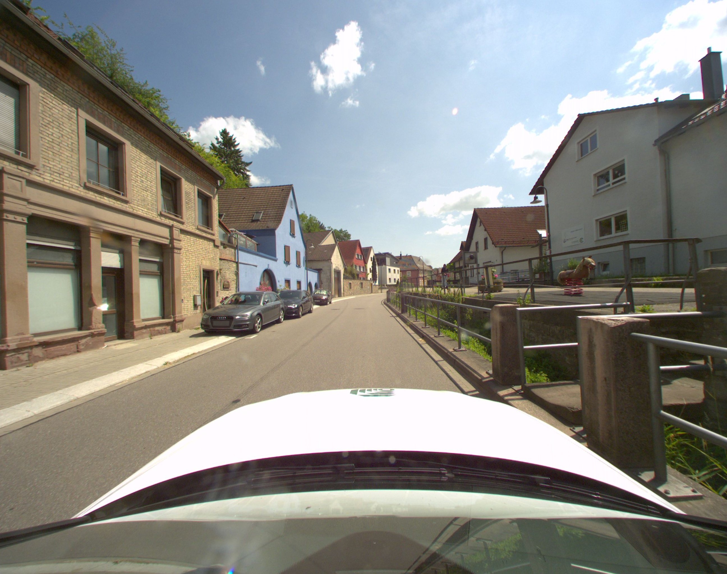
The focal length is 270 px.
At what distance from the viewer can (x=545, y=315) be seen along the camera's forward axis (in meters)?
4.98

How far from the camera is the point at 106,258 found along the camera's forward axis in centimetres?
783

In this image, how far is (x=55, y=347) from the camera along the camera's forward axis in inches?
244

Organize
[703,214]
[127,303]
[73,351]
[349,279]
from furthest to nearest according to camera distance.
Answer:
1. [349,279]
2. [703,214]
3. [127,303]
4. [73,351]

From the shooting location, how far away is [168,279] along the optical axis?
9994 millimetres

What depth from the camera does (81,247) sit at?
7120mm

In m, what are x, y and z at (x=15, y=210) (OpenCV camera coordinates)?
(-7.09, -1.47, 5.45)

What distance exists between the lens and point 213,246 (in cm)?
1292

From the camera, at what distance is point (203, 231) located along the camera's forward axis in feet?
39.5

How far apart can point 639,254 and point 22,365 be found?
22.4 metres

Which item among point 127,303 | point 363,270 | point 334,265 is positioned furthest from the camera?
point 363,270

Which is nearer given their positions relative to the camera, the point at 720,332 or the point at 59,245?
the point at 720,332

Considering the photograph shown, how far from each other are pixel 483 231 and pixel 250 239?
82.0 feet

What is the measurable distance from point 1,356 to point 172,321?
4.66m

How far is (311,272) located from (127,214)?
1020 inches

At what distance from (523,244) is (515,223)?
156 inches

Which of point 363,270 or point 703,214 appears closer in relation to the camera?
point 703,214

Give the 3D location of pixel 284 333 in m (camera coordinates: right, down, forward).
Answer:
(-2.87, 1.63, 9.29)

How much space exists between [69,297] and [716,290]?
11753 mm

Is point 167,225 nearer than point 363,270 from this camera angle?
Yes

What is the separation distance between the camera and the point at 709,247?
11.1 m

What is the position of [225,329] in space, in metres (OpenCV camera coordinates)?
(-4.68, 1.42, 8.87)

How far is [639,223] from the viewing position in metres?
13.6
